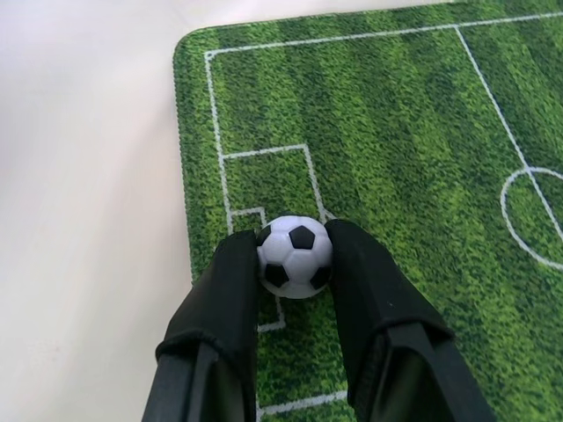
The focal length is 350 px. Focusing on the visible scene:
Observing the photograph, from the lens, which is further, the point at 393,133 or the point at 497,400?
the point at 393,133

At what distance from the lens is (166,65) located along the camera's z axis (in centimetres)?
13.7

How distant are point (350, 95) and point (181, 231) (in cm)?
8.0

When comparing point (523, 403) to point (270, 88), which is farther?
point (270, 88)

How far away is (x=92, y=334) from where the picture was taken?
0.101 m

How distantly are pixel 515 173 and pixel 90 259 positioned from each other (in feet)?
0.477

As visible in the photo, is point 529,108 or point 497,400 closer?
point 497,400

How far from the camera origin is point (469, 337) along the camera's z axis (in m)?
0.099

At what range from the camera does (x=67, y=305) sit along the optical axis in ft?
0.342

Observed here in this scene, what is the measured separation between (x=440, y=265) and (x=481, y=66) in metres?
0.088

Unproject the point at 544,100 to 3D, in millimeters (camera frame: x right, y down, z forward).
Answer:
(103, -42, 132)

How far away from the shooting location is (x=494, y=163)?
121 mm

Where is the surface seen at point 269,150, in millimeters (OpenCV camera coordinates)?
(-2, -21, 120)

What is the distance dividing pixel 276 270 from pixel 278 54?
9.2 centimetres

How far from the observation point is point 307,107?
129 mm

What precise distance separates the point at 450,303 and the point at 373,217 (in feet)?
0.112

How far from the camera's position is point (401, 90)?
0.438ft

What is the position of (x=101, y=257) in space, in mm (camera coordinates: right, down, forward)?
(-56, 15, 110)

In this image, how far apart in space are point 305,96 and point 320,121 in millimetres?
13

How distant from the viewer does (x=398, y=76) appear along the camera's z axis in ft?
0.447

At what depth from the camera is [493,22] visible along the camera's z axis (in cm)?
14.8
